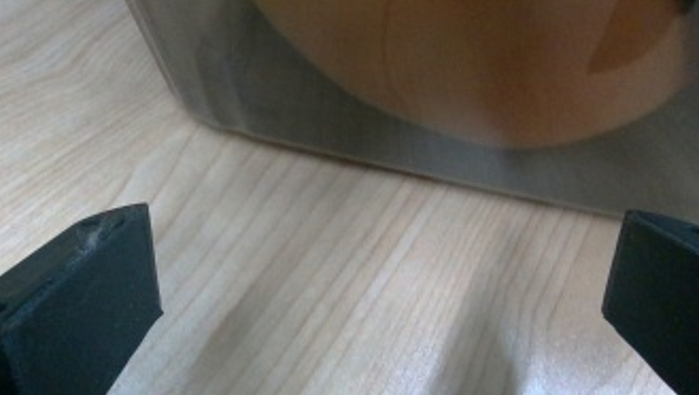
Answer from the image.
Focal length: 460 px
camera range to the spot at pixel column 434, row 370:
114 mm
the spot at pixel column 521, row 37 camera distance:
91 mm
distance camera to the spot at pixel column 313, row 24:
102 mm
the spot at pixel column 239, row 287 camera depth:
120 mm
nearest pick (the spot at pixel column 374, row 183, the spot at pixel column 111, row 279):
the spot at pixel column 111, row 279
